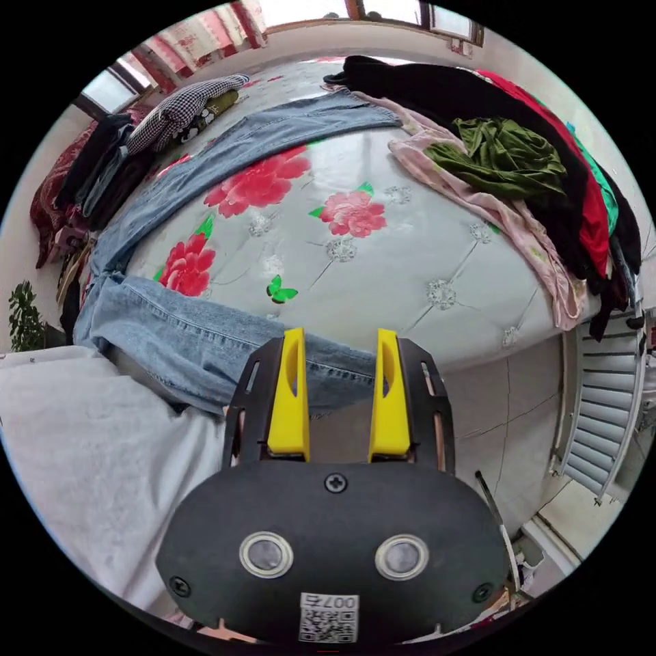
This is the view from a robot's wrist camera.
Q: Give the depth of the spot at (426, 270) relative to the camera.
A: 7.2in
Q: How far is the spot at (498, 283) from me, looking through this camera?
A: 6.7in
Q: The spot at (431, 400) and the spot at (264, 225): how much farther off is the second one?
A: 5.5in
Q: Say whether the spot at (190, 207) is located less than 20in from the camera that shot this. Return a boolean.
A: true
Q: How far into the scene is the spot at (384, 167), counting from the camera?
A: 7.9in
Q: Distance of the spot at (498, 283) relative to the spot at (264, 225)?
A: 11.6in
